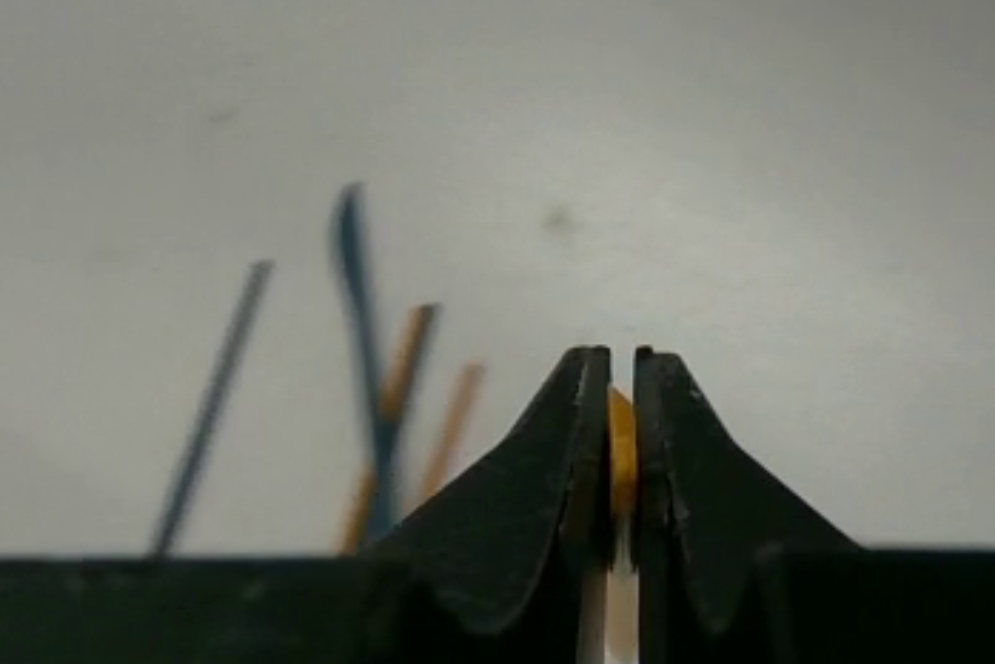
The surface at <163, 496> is 0.0 centimeters above the table.
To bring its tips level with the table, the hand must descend 29.1 centimeters.
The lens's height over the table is 43.3 centimeters.
